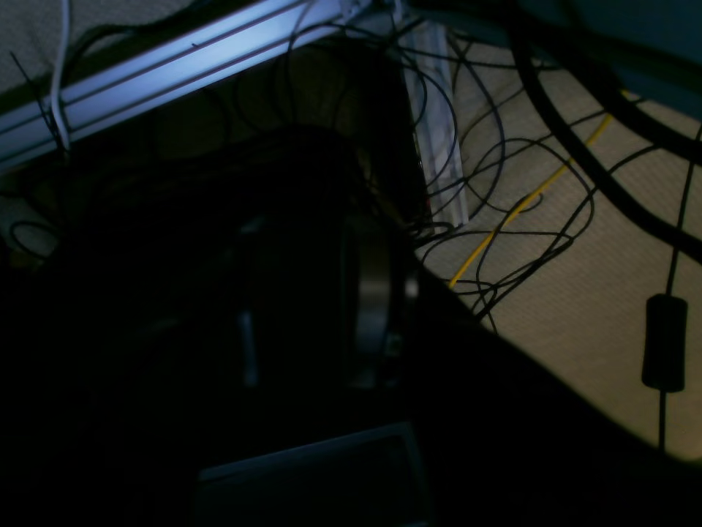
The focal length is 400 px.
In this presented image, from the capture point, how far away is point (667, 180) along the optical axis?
2.634 feet

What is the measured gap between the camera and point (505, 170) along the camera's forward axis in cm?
73.6

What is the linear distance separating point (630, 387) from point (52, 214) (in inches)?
58.08

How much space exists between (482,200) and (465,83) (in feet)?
0.71

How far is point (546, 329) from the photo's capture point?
99.5cm

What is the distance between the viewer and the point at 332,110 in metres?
0.63

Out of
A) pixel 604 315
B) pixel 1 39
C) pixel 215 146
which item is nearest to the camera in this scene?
pixel 1 39

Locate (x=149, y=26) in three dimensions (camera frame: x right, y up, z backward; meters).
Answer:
(-0.249, 0.292, -0.471)

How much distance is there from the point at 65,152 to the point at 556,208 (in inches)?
32.86

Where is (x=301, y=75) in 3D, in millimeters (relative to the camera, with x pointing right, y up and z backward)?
(-75, 281, -593)

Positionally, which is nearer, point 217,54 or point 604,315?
point 217,54

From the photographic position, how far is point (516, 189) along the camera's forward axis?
761 millimetres

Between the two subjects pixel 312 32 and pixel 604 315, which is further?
pixel 604 315

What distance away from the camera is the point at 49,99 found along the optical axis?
48.4 cm

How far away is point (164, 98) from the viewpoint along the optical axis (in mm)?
513

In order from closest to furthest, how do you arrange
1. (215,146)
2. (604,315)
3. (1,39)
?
(1,39) → (215,146) → (604,315)

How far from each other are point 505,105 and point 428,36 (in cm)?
20.7

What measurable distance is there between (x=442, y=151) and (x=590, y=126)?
0.27m

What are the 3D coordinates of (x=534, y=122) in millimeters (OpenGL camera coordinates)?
(305, 235, -692)

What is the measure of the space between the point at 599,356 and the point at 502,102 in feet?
2.49

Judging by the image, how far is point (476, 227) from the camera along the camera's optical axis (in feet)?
2.61

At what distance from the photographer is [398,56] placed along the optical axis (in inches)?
21.32
